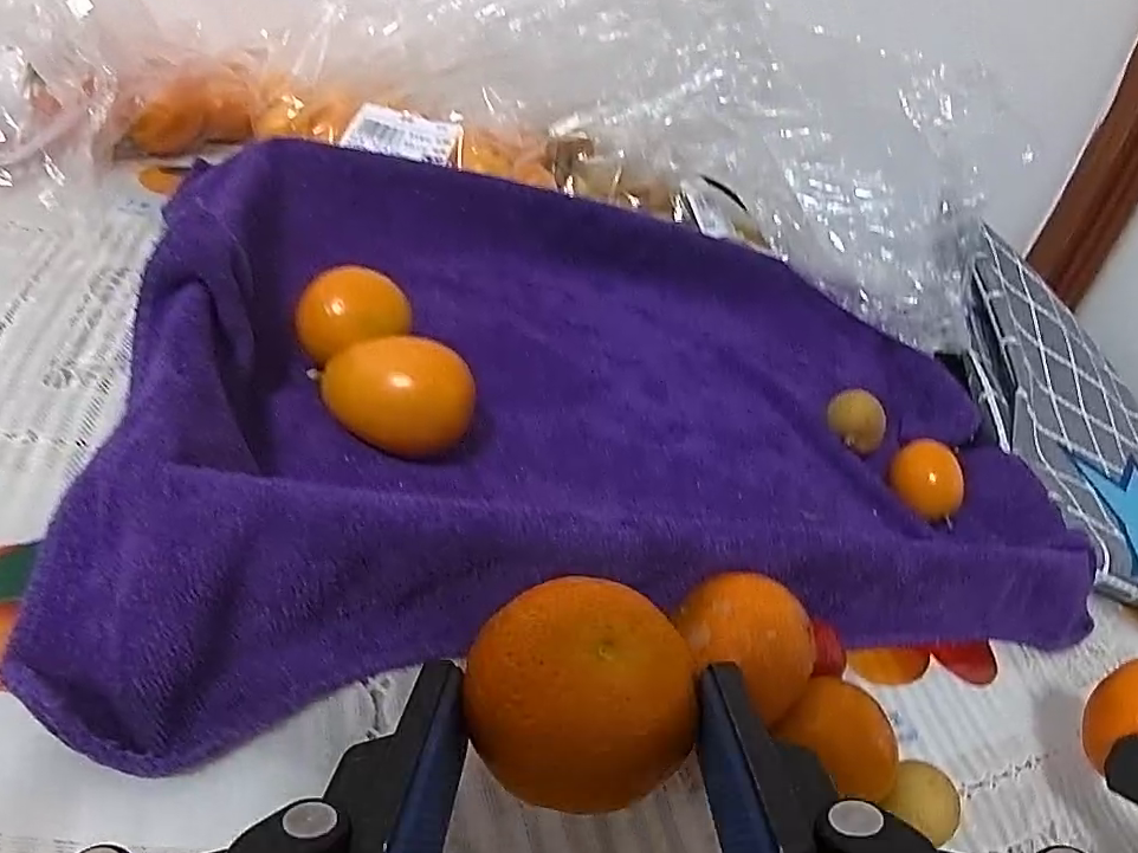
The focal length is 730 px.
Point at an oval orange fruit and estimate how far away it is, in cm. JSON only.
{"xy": [398, 393], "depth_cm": 18.4}
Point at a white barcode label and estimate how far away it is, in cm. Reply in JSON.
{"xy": [385, 130], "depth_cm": 33.2}
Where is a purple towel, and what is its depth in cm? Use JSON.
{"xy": [233, 563], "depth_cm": 12.4}
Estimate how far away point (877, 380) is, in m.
0.359
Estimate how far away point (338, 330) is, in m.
0.197
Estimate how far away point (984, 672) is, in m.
0.234
